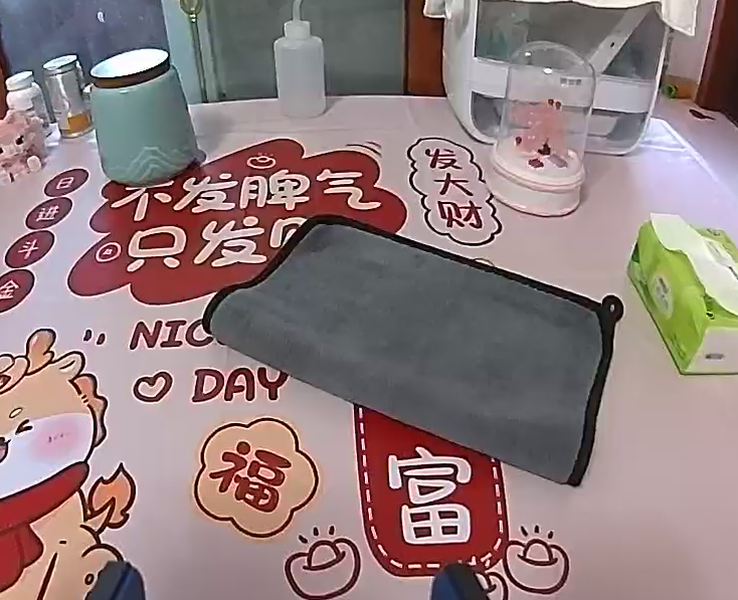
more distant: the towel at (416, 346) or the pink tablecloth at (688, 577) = the towel
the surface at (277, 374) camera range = 449 mm
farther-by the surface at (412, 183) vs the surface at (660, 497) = 281 mm
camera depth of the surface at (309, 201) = 629 mm
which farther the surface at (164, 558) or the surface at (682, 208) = the surface at (682, 208)
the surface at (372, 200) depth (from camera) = 633 mm
